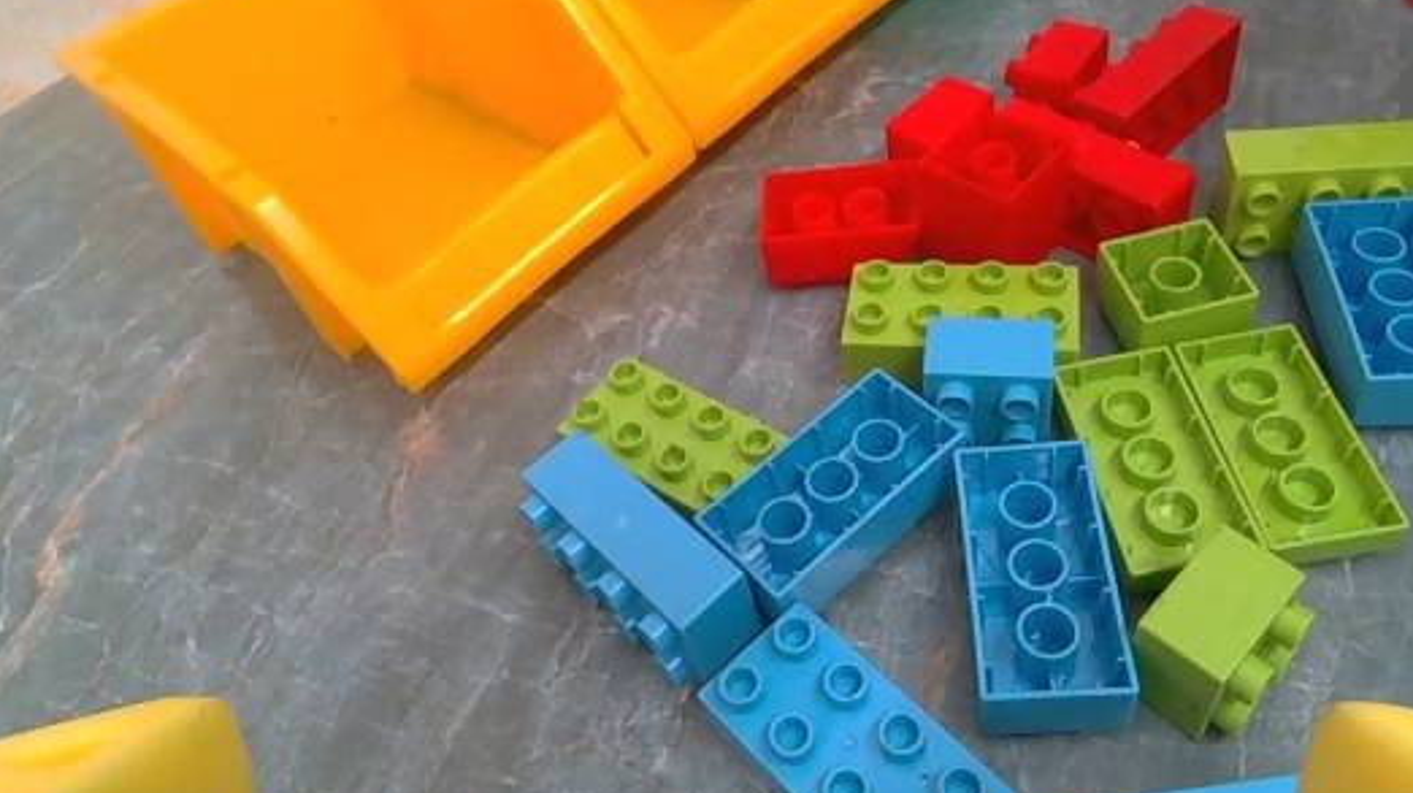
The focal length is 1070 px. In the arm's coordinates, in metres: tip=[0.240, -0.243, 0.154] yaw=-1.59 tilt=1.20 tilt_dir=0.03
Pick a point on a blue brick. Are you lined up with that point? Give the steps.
Blue brick: pixel (859, 759)
Where the gripper would land if it went straight down: below the image
Error right in the image ≈ 0.000 m
Error up in the image ≈ 0.049 m
Image right, in the arm's axes = (cos(yaw), sin(yaw)) = (cos(-1.59), sin(-1.59)) = (-0.019, -1.000)
Image up, in the arm's axes = (-sin(yaw), cos(yaw)) = (1.000, -0.019)
Move = error right × image right + error up × image up = 0.000 × (-0.019, -1.000) + 0.049 × (1.000, -0.019) = (0.049, -0.001) m
New position = tip + move = (0.240, -0.243) + (0.049, -0.001) = (0.289, -0.244) m
Distance to move = √(0.049² + (-0.001)²) = 0.049 m
Lined up (within 0.02 m)? 0.049 ≥ 0.02, so no
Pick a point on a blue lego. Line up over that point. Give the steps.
Blue lego: pixel (1057, 672)
Where the gripper would land if it went straight down: below the image
Error right in the image ≈ 0.043 m
Error up in the image ≈ 0.066 m
Image right, in the arm's axes = (cos(yaw), sin(yaw)) = (cos(-1.59), sin(-1.59)) = (-0.019, -1.000)
Image up, in the arm's axes = (-sin(yaw), cos(yaw)) = (1.000, -0.019)
Move = error right × image right + error up × image up = 0.043 × (-0.019, -1.000) + 0.066 × (1.000, -0.019) = (0.065, -0.044) m
New position = tip + move = (0.240, -0.243) + (0.065, -0.044) = (0.305, -0.287) m
Distance to move = √(0.065² + (-0.044)²) = 0.078 m
Lined up already (within 0.02 m)? 0.078 ≥ 0.02, so no
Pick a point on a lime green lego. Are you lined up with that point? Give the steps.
Lime green lego: pixel (1279, 171)
Where the gripper would land if it went straight down: below the image
Error right in the image ≈ 0.127 m
Error up in the image ≈ 0.198 m
Image right, in the arm's axes = (cos(yaw), sin(yaw)) = (cos(-1.59), sin(-1.59)) = (-0.019, -1.000)
Image up, in the arm's axes = (-sin(yaw), cos(yaw)) = (1.000, -0.019)
Move = error right × image right + error up × image up = 0.127 × (-0.019, -1.000) + 0.198 × (1.000, -0.019) = (0.196, -0.131) m
New position = tip + move = (0.240, -0.243) + (0.196, -0.131) = (0.436, -0.374) m
Distance to move = √(0.196² + (-0.131)²) = 0.236 m
Lined up (within 0.02 m)? 0.236 ≥ 0.02, so no
